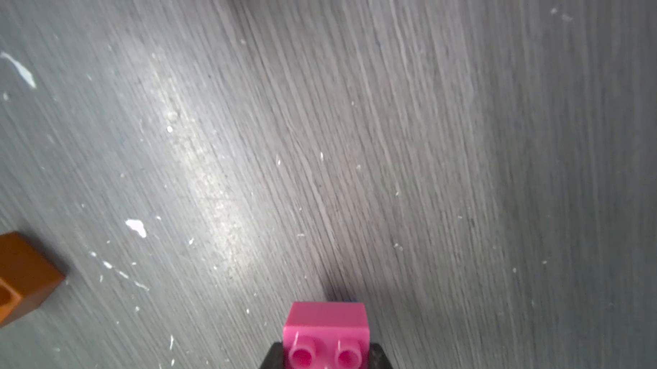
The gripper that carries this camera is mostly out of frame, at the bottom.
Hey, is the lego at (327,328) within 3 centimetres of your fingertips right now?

yep

